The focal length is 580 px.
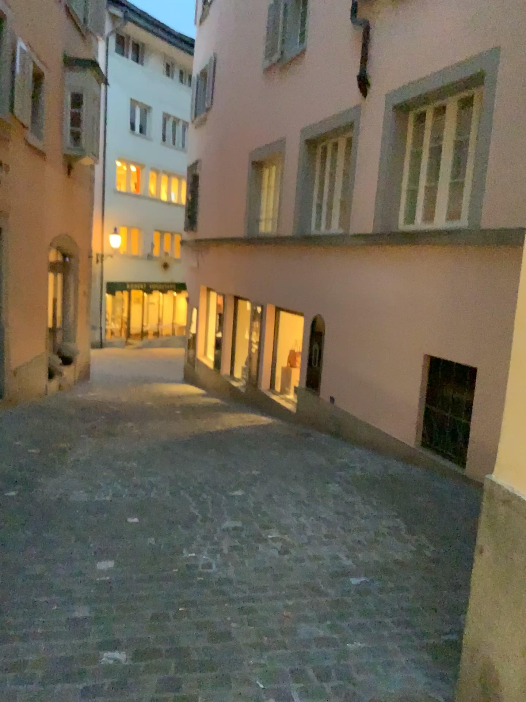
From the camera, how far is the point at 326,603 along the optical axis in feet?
9.20

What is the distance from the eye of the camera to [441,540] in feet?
12.1

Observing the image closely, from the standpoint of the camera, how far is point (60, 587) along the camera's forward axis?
2930mm

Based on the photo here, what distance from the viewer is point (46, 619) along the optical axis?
8.56 feet

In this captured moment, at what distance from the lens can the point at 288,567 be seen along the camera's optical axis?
3207 mm

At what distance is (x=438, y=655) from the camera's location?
239 centimetres

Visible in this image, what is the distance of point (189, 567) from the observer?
3.19m

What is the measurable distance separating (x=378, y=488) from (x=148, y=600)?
247 centimetres

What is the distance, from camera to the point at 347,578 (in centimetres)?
308

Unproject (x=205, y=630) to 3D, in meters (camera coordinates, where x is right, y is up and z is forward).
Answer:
(-0.25, -1.25, 2.55)

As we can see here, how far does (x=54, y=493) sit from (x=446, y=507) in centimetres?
296

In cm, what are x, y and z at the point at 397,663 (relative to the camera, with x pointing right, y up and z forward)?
(54, -127, 233)

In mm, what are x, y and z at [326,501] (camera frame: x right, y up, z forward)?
(481, -1190, 4395)

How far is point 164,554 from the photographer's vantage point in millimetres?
3371
